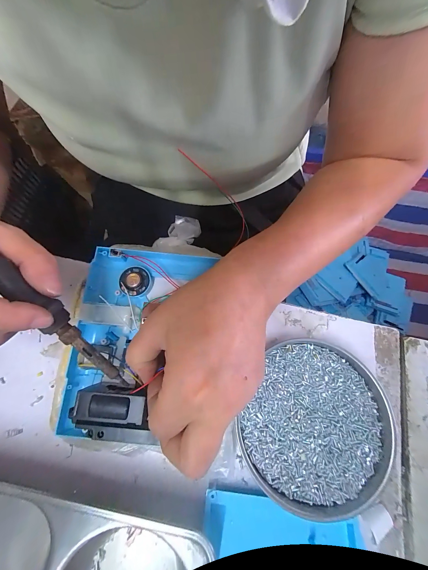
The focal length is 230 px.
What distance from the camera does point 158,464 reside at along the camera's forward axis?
8.19 inches

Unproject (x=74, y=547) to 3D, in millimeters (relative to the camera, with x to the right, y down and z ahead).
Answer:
(-98, 184, 158)

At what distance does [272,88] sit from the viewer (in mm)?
159

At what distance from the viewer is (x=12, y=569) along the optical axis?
181 millimetres

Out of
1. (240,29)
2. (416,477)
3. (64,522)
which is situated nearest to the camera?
(240,29)

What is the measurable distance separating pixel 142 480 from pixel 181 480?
3.6 centimetres

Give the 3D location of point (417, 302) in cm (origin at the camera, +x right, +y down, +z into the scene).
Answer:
(81.7, 7.0, 90.5)

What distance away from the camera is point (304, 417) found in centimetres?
21.4

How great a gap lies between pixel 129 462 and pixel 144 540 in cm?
5.6

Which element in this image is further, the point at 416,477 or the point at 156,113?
the point at 416,477

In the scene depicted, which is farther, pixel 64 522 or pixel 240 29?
pixel 64 522

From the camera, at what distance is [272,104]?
0.554 ft

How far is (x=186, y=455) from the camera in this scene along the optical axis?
0.134 m

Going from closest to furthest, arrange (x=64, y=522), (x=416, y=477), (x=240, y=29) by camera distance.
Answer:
(x=240, y=29) < (x=64, y=522) < (x=416, y=477)

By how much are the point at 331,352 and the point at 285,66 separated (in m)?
0.237

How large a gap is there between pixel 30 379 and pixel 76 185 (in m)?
0.491

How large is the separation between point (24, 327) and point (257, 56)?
220 millimetres

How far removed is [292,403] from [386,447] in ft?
0.274

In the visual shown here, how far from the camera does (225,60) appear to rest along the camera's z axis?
0.473 ft

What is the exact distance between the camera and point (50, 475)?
0.662 feet

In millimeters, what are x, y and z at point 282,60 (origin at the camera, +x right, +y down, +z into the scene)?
(44, -145, 145)

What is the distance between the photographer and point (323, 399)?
0.216m

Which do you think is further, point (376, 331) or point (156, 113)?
point (376, 331)
